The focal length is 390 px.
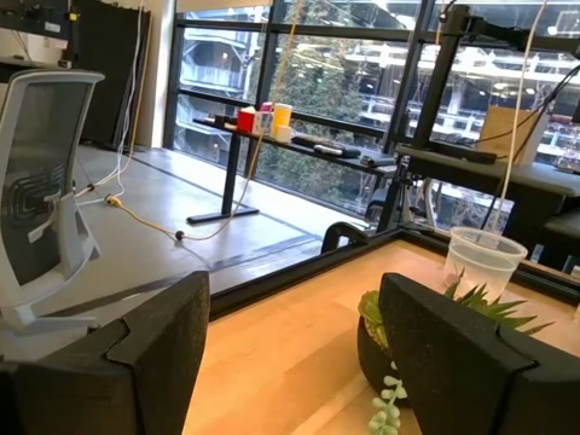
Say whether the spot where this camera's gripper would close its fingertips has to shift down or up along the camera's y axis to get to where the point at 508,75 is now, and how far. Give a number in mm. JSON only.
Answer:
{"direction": "up", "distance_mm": 961}

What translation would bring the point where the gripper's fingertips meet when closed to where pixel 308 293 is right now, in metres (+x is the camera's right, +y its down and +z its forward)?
(0.022, 0.080, 0.414)

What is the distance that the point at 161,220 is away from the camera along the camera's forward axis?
2749 mm

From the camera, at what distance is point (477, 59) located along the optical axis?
2775 mm

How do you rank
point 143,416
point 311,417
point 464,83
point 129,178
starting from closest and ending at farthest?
point 143,416, point 311,417, point 464,83, point 129,178

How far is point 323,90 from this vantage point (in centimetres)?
331.4

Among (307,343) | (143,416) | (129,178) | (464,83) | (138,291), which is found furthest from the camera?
(129,178)

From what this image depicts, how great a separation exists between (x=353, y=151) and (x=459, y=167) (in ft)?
3.69

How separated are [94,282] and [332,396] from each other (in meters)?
1.81

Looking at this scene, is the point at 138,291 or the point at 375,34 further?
the point at 375,34

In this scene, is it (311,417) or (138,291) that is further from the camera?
(138,291)

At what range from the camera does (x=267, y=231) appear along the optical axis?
9.506 ft

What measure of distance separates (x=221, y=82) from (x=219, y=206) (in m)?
1.38

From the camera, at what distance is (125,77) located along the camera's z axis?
3371 millimetres

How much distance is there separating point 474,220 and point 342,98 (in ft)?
4.52

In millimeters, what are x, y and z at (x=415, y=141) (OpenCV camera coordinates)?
(371, -226, 1201)

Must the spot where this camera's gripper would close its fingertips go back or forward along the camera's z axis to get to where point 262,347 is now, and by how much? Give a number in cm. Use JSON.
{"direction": "forward", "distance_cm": 28.2}

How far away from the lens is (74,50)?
8.655ft

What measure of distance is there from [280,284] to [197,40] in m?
4.04

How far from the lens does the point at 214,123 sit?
2625mm

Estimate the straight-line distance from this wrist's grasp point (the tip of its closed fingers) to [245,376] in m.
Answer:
0.27

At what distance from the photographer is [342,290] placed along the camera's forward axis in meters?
0.55

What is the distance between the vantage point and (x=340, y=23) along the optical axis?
3.17 metres

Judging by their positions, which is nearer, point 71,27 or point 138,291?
point 138,291

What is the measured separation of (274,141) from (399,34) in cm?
141.0

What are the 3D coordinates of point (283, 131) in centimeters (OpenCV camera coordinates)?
(-4.5, -51.3, 233.6)

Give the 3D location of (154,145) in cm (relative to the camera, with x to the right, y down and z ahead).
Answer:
(-148.1, -78.0, 415.1)
